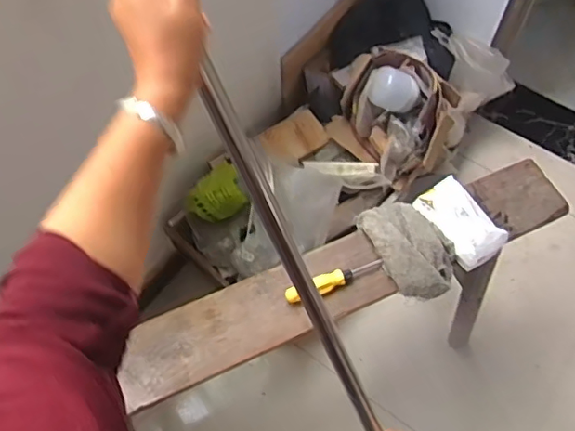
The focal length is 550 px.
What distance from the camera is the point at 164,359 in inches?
36.30

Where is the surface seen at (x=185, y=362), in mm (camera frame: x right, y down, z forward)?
(-170, 245, 909)

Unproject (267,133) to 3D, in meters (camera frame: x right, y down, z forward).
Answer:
(-0.046, -0.194, 1.290)

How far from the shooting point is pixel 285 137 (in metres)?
1.305

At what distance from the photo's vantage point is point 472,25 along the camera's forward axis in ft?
4.327

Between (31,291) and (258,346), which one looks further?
(258,346)

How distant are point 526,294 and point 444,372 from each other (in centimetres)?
29.3

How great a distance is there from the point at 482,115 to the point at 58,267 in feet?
4.955

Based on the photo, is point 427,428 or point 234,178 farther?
point 427,428

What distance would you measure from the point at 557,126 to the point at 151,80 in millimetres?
1532

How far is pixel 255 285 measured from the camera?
96.5cm

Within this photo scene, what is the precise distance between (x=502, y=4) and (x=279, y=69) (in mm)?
519

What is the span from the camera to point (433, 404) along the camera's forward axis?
132.3cm

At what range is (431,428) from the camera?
1.316 metres

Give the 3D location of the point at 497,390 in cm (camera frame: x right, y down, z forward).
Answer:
(50.8, 42.4, 131.8)

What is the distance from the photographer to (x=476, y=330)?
4.400ft

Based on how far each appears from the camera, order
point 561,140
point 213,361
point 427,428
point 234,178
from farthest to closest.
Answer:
point 561,140 → point 427,428 → point 234,178 → point 213,361

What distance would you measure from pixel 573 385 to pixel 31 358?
137.0 centimetres

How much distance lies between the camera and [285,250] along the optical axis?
51.2cm

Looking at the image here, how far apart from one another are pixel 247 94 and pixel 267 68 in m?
0.077

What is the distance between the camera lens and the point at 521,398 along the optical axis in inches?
51.72

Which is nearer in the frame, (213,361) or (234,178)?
(213,361)

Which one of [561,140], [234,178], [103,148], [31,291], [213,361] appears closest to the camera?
[31,291]
